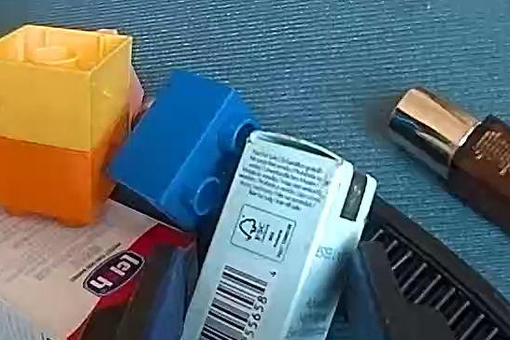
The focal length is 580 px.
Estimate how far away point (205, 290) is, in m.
0.110
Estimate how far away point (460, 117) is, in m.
0.150
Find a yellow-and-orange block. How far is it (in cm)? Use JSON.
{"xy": [49, 92], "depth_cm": 11.9}
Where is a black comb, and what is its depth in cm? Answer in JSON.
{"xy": [428, 269], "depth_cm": 13.0}
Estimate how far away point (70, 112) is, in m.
0.120
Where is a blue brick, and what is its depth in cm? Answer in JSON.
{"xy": [179, 160], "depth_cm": 12.3}
